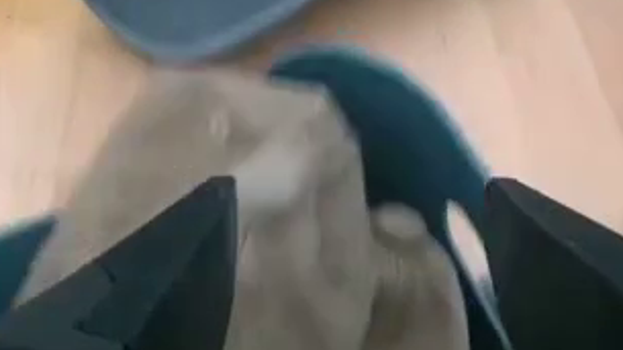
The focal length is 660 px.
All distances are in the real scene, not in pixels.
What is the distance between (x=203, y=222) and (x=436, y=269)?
12.5cm

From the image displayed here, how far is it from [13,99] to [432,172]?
26.3 centimetres

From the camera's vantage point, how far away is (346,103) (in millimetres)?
220

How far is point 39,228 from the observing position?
0.244 meters

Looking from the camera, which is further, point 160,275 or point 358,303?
point 358,303

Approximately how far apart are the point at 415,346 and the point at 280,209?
0.062 meters

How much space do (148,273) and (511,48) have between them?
32.2 centimetres

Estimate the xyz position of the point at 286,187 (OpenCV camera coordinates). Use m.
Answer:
(-0.006, 0.003, 0.168)

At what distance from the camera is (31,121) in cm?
35.8

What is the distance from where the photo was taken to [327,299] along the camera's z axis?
0.578 ft

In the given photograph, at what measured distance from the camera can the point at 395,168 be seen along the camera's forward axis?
221mm

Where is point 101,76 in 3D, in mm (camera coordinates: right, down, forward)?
(-119, -56, 369)

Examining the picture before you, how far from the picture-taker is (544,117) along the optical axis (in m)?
0.336

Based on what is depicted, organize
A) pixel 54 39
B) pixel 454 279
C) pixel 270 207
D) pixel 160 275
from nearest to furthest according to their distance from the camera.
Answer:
pixel 160 275 → pixel 270 207 → pixel 454 279 → pixel 54 39

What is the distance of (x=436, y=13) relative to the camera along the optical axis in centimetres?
37.5

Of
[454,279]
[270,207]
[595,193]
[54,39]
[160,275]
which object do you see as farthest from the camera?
[54,39]

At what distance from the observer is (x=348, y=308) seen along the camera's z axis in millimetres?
180

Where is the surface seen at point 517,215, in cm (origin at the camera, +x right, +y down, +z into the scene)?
(2.9, 0.6, 9.5)

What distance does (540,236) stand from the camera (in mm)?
88

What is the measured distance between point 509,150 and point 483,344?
145mm

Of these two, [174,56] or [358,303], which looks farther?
[174,56]

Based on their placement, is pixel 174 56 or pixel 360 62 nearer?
pixel 360 62

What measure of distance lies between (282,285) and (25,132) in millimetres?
243
